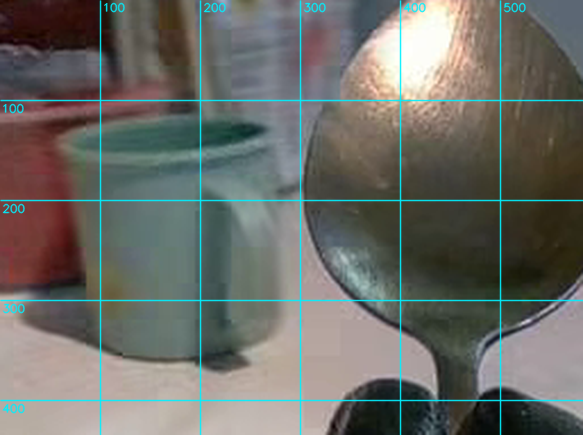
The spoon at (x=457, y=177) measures 4.2 cm across.
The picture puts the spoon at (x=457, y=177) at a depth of 12.5 cm.
